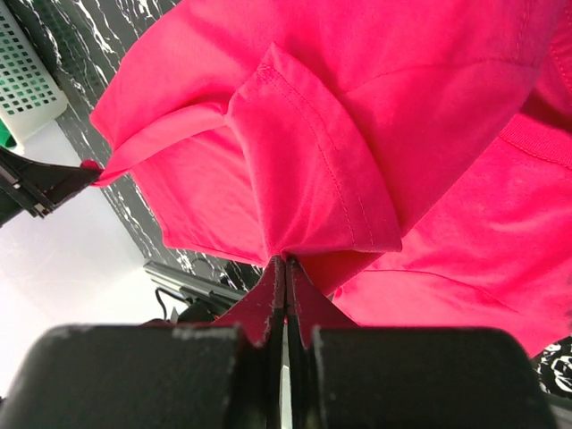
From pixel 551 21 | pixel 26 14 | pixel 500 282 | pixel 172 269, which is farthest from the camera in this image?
pixel 172 269

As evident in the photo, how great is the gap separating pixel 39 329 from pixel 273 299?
916 mm

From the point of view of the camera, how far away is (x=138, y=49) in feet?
1.136

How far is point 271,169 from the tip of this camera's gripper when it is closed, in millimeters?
63

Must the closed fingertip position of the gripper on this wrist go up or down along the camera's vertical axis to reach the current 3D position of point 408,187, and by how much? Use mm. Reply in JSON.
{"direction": "up", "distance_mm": 35}

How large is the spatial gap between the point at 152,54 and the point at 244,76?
12.9 cm

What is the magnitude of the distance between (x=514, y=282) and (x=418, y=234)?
68 mm

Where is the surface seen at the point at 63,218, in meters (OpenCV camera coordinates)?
(-0.516, 0.000, 0.792)

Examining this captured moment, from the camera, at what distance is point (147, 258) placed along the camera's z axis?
845 millimetres

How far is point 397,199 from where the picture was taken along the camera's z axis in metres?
0.175

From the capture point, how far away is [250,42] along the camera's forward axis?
0.824ft

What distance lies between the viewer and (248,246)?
17.93 inches

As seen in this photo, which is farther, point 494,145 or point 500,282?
point 500,282

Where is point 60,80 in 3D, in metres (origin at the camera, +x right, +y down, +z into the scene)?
(-0.382, -0.229, 0.577)

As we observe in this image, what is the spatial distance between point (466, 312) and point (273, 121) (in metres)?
0.209

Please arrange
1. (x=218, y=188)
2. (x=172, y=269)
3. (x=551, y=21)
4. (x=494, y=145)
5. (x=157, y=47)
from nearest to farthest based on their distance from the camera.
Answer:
(x=551, y=21)
(x=494, y=145)
(x=157, y=47)
(x=218, y=188)
(x=172, y=269)

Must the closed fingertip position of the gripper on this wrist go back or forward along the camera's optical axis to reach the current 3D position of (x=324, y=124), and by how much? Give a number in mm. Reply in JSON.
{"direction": "forward", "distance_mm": 42}

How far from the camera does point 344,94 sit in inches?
7.97

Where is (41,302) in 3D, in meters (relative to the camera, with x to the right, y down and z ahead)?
(-0.559, 0.190, 0.780)

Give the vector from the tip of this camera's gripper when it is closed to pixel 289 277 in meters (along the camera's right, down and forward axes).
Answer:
(0.002, 0.001, -0.029)

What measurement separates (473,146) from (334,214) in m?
0.076

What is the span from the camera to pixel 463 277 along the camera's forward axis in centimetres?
25.4

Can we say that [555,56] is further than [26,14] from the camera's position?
No

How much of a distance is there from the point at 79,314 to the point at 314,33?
883mm

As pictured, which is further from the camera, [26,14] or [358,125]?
[26,14]

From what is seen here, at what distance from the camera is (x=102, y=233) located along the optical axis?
2.796ft

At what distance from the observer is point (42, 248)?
77.0 cm
